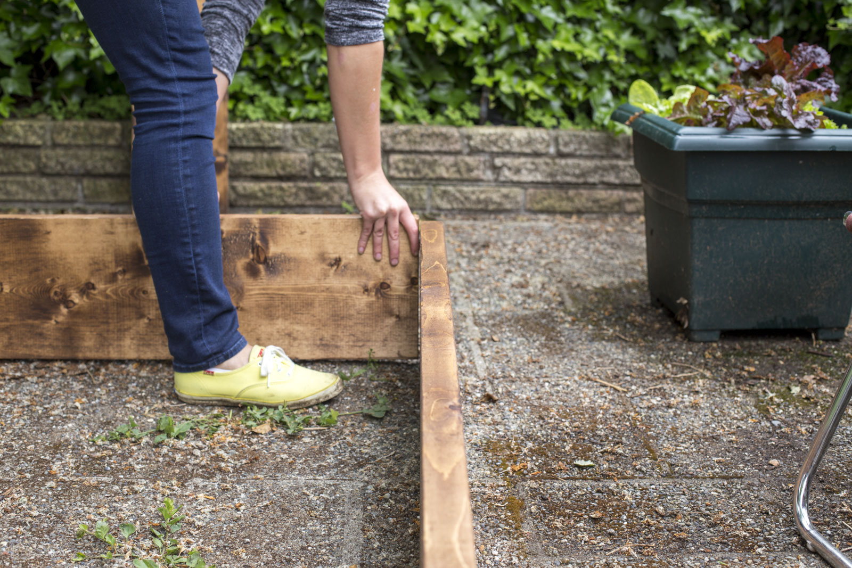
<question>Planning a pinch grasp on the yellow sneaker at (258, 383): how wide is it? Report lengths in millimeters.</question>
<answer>It's about 89 mm across.</answer>
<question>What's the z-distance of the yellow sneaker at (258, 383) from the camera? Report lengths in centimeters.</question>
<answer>I'd say 159.7 cm.</answer>
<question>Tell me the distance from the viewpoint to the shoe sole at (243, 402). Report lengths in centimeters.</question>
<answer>Depth: 160.4 cm.</answer>
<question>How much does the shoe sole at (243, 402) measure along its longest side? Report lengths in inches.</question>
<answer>My estimate is 9.7 in.</answer>
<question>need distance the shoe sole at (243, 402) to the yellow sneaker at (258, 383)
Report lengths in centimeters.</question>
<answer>3.9 cm</answer>
